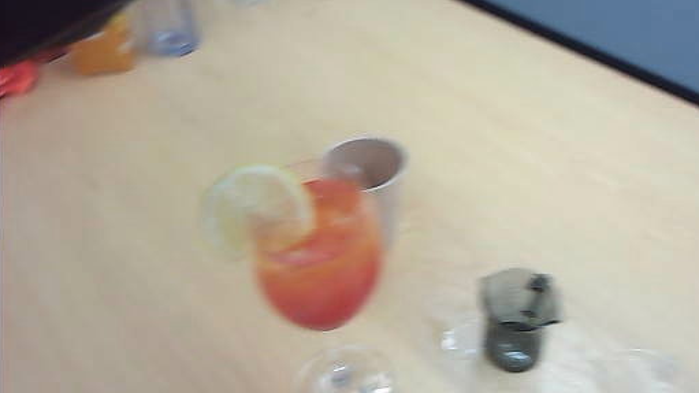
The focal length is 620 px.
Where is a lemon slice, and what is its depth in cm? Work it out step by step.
Location: (260, 207)
Opposite edges: (248, 167), (263, 250)
Apparent size = sqrt((263 - 248)^2 + (250 - 167)^2) = 84 px
True size ≈ 4.7 cm
Distance = focal length * true size / apparent size = 620 * 4.7 / 84 = 34.7 cm
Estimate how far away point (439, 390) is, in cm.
47.8
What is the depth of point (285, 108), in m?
0.761
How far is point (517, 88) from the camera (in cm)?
79.4
